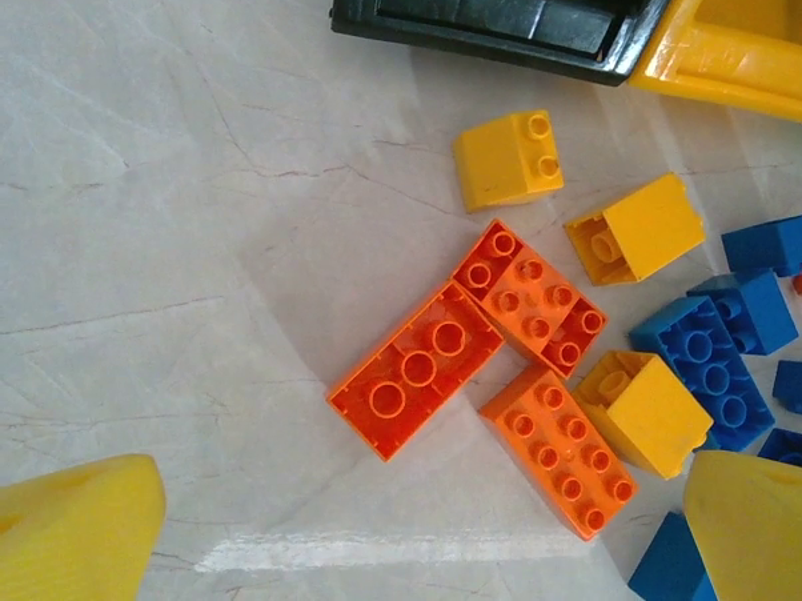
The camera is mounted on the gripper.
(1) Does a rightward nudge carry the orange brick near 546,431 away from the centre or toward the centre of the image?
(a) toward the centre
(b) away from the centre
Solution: (b)
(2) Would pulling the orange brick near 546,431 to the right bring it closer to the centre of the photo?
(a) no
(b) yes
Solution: (a)
